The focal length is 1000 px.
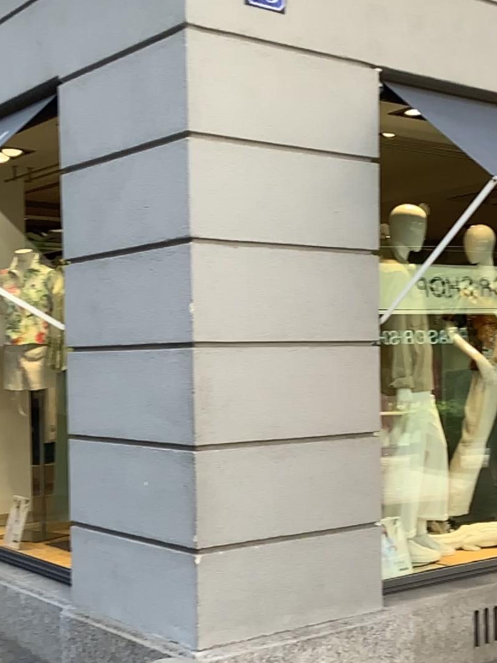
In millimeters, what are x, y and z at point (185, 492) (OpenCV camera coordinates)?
(-249, 634, 3917)

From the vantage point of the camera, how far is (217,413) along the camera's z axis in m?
3.96

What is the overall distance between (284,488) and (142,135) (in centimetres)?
155

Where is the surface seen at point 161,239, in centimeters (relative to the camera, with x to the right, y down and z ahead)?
(-34, -36, 400)

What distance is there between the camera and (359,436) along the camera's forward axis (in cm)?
438

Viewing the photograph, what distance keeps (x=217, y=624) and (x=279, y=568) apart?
36 centimetres

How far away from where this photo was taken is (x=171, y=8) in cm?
396

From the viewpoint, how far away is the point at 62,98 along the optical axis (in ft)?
15.4

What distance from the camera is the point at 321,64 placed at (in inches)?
170

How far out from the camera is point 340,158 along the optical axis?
4356 millimetres

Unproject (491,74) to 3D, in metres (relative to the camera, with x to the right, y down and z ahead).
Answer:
(1.14, -1.21, 4.75)

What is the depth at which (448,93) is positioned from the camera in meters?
4.64

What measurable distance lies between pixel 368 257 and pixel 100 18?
60.8 inches

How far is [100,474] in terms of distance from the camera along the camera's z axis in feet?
14.6

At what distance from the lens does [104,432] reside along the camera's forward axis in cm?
439
